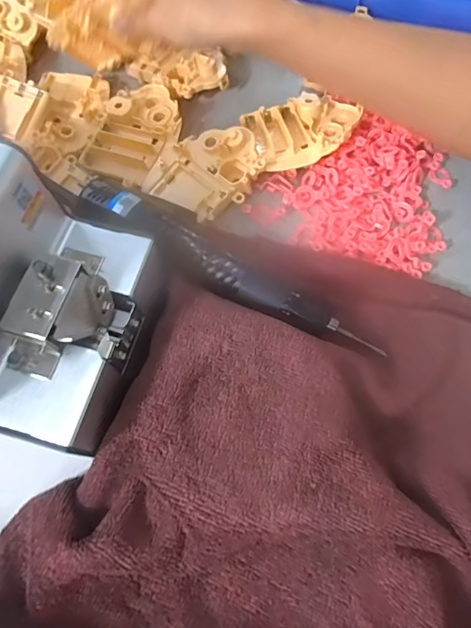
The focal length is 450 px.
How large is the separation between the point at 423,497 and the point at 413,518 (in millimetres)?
22

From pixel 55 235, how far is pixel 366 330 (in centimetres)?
21.2

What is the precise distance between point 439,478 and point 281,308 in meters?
0.14

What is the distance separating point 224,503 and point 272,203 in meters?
0.22

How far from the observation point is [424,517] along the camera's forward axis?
9.82 inches

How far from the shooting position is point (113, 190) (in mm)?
323

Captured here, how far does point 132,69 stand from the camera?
1.328 ft

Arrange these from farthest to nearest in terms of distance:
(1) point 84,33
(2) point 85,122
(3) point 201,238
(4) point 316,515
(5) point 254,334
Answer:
(2) point 85,122 → (1) point 84,33 → (3) point 201,238 → (5) point 254,334 → (4) point 316,515

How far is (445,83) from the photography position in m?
0.28

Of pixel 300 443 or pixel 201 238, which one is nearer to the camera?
pixel 300 443

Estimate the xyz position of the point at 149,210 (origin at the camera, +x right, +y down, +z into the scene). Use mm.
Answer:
(-61, -74, 312)

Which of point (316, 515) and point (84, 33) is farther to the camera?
point (84, 33)

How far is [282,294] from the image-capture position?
0.31 metres

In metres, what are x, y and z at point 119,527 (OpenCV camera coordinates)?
(-0.060, 0.110, 0.246)

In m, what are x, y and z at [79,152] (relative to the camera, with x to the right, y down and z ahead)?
(-0.133, -0.139, 0.373)

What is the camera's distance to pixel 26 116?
1.168ft

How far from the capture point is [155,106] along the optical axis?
0.38 meters

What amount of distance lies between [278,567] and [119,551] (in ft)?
0.30

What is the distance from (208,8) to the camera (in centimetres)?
28.7

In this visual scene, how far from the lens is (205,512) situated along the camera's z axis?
0.793 feet

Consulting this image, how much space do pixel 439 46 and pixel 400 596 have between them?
1.054ft

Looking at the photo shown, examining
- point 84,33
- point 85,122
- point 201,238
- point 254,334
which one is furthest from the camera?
point 85,122
